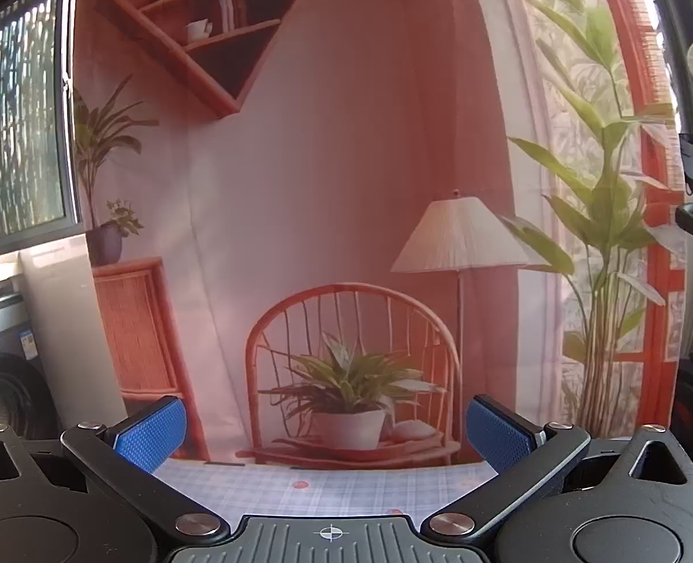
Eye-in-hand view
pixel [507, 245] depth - 0.707 meters
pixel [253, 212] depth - 0.746 meters
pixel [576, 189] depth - 0.672 meters
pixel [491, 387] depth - 0.771 meters
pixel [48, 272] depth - 1.253 meters
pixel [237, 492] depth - 0.664 meters
